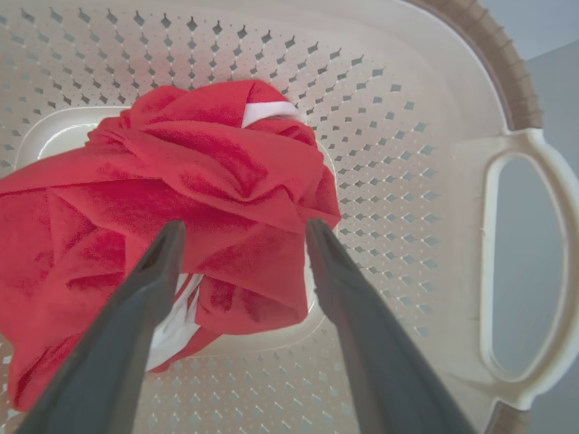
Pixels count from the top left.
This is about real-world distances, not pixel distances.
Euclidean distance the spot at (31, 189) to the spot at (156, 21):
4.4 in.
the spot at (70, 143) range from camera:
8.8 in.
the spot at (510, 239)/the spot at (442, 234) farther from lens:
The spot at (510, 239).
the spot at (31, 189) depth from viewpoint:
5.9 in.
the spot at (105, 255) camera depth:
5.6 in.
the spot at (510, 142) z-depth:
6.1 in.
